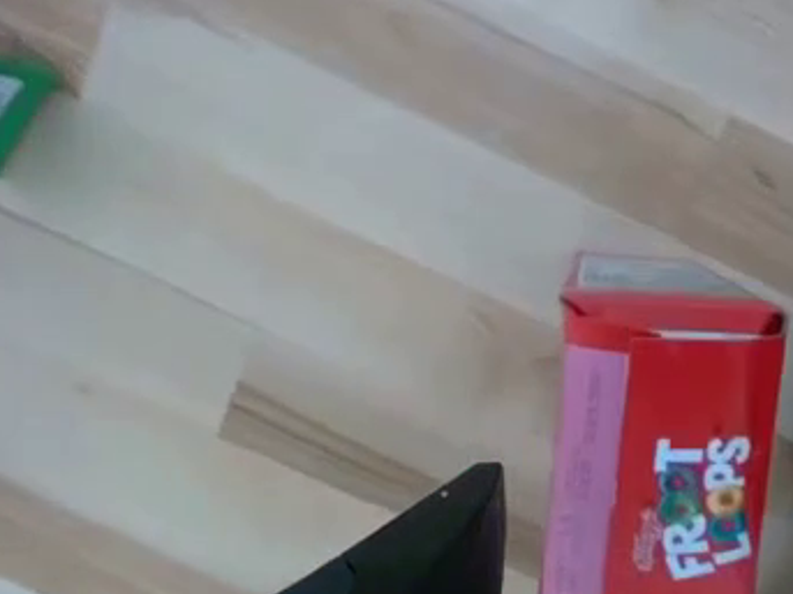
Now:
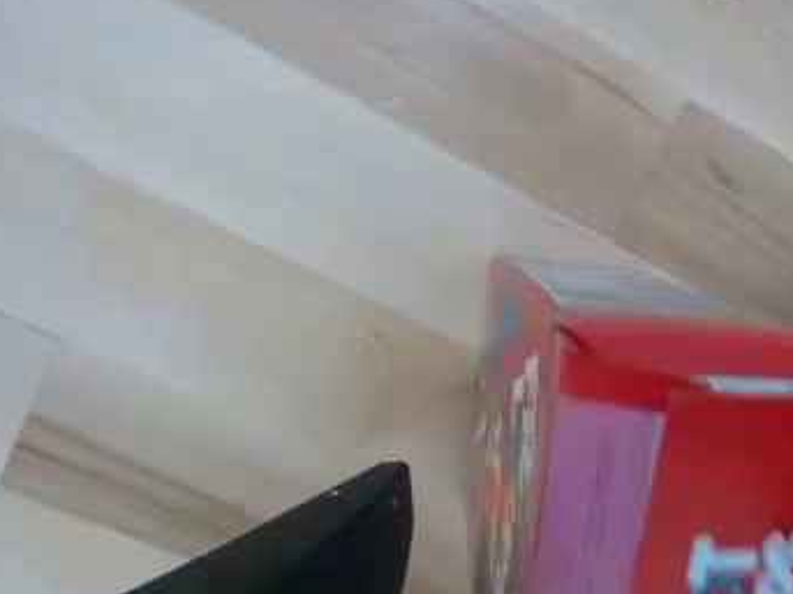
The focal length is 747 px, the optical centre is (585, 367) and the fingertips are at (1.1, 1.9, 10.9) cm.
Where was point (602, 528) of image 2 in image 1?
[595, 433]
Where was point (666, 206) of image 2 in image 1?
[717, 206]
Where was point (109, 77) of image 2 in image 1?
[284, 131]
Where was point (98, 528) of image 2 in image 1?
[292, 472]
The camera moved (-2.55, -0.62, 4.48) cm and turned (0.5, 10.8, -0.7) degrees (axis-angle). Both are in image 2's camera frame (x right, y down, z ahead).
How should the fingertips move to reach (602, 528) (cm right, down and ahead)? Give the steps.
Same point in image 1: (595, 433)
Lens distortion: small
Without the rotation = (595, 433) rotated by (-0.5, -10.8, 0.7) degrees = (452, 440)
Disparity in x = 452 - 602 = -150 px
Pixels from centre = 452 - 585 = -133 px
Depth = (focal length * move right - pixels from centre * move ahead) / disparity = (747 * (-2.55) - (-133) * 4.48) / (-150) = (-1904.85 - (-595.84)) / (-150) = -1309.01 / (-150) = 8.7 cm
Right of the camera = (x - centre x) * depth / focal length = (602 - 585) * 8.7 / 747 = 0.2 cm
Down from the camera = (y - centre y) * depth / focal length = (528 - 367) * 8.7 / 747 = 1.9 cm
From the fingertips = (right, down, depth) - fingertips = (0.2, 1.9, 8.7) - (1.1, 1.9, 10.9) = (-0.9, 0.0, -2.2) cm
Between the fingers? yes
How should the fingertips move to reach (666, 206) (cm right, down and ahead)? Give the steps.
Same point in image 1: (717, 206)
Lens distortion: small
Without the rotation = (717, 206) rotated by (-0.5, -10.8, 0.7) degrees = (577, 216)
Disparity in x = 577 - 666 = -89 px
Pixels from centre = 577 - 585 = -8 px
Depth = (focal length * move right - pixels from centre * move ahead) / disparity = (747 * (-2.55) - (-8) * 4.48) / (-89) = (-1904.85 - (-35.84)) / (-89) = -1869.01 / (-89) = 21.0 cm
Right of the camera = (x - centre x) * depth / focal length = (666 - 585) * 21.0 / 747 = 2.3 cm
Down from the camera = (y - centre y) * depth / focal length = (206 - 367) * 21.0 / 747 = -4.5 cm
From the fingertips = (right, down, depth) - fingertips = (2.3, -4.5, 21.0) - (1.1, 1.9, 10.9) = (1.2, -6.4, 10.1) cm
Between the fingers? no
